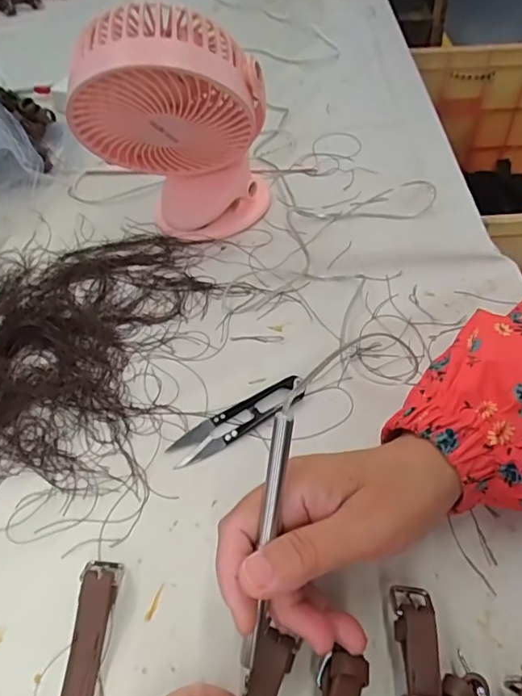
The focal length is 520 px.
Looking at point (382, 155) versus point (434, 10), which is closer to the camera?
point (382, 155)

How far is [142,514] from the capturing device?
322 mm

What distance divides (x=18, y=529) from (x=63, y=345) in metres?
0.14

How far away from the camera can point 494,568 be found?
0.947 ft

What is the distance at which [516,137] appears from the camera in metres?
1.56

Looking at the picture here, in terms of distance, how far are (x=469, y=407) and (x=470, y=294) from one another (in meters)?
0.17

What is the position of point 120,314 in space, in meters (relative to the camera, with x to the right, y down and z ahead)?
(-0.114, -0.027, 0.420)

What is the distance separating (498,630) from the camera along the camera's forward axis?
0.27 m

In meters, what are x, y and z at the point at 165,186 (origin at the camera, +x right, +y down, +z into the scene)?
(-0.085, -0.144, 0.461)

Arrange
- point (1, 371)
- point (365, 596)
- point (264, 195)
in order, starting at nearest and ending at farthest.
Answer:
point (365, 596) → point (1, 371) → point (264, 195)

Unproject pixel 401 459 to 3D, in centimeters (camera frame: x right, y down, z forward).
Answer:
(7.2, 5.7, 26.3)

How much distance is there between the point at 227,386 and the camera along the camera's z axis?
374mm

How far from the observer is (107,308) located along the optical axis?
1.383 feet

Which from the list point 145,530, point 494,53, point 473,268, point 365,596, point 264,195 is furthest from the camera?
point 494,53

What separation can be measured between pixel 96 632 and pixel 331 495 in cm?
14.7

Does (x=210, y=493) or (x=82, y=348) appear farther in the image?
(x=82, y=348)

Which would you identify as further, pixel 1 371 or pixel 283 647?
pixel 1 371

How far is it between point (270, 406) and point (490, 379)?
0.475ft

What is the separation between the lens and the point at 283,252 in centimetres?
44.9

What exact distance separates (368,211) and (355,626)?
36.0 centimetres

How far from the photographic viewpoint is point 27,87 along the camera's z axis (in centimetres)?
66.3

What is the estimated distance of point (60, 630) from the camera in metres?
0.28

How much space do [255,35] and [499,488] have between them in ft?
2.39
